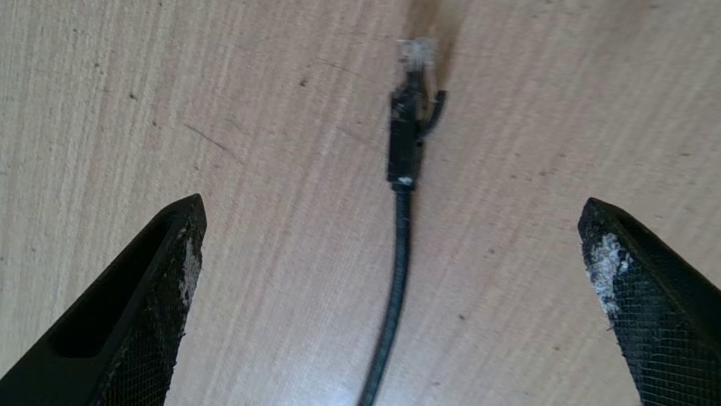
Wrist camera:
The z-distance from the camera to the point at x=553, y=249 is 6.3 inches.
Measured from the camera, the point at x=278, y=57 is 6.0 inches away.
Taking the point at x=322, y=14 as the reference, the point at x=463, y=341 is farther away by 1.1 inches.
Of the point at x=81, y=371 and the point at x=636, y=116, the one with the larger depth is the point at x=636, y=116.
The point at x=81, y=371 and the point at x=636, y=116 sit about 5.8 inches from each other.
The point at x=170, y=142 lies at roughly 6.5 inches from the camera.
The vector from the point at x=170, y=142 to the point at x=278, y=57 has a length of 1.8 inches.
